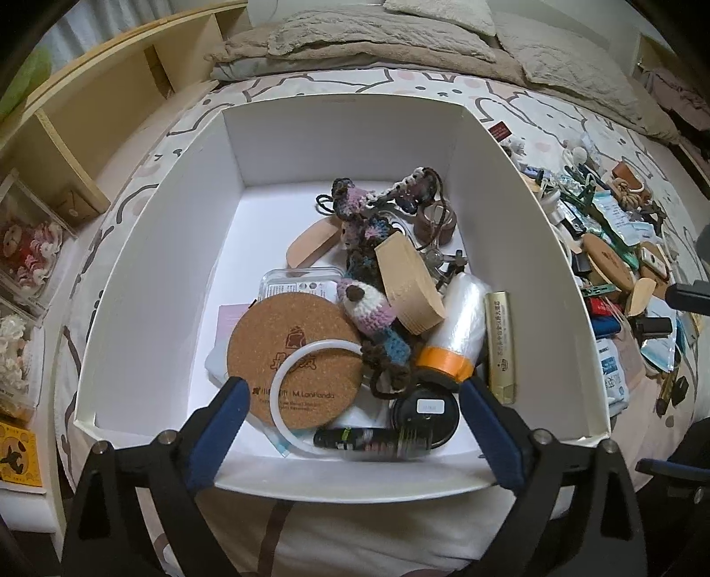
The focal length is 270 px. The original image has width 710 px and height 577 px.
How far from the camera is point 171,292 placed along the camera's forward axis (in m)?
0.18

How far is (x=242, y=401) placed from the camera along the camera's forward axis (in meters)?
0.10

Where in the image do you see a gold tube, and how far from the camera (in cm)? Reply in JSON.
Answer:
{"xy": [498, 346], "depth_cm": 17.1}

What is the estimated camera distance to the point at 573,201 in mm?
272

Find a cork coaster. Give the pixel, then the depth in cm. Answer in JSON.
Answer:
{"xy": [259, 337], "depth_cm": 18.2}

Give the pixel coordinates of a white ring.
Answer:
(284, 391)

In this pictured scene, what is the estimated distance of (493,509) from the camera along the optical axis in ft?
0.49

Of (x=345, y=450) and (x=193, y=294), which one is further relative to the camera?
(x=193, y=294)

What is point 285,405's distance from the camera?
0.550 feet

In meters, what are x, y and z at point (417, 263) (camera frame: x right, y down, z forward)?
(0.050, -0.032, 0.205)

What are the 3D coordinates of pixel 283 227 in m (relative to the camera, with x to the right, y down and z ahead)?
(-0.073, -0.082, 0.275)

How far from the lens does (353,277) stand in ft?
0.69

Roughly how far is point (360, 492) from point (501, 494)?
16.2 centimetres

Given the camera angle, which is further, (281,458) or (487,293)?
(487,293)

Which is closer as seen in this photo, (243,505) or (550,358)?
(550,358)

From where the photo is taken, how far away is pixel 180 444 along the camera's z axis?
64 mm

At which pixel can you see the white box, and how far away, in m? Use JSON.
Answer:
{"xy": [147, 284], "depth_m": 0.147}

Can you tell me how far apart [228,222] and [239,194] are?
0.05 metres

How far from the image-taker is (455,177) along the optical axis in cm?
27.0

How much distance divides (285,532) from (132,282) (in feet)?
0.67

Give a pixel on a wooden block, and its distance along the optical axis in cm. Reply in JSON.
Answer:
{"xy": [408, 289], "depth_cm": 17.2}

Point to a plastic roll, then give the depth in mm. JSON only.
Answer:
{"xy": [457, 328], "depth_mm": 181}

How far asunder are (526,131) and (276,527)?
674mm
